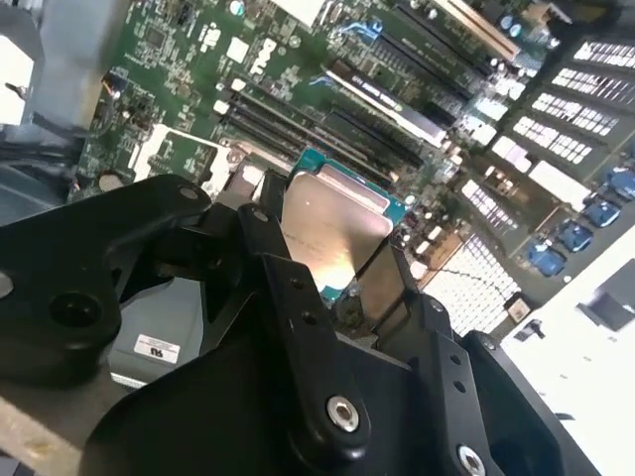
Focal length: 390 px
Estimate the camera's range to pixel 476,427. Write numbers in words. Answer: Seven centimetres
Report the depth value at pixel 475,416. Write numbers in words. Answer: Eight centimetres
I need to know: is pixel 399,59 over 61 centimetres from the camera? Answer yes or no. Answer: No
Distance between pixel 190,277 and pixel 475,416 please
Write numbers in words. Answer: Seven centimetres
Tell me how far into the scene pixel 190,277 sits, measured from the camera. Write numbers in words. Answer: Ten centimetres
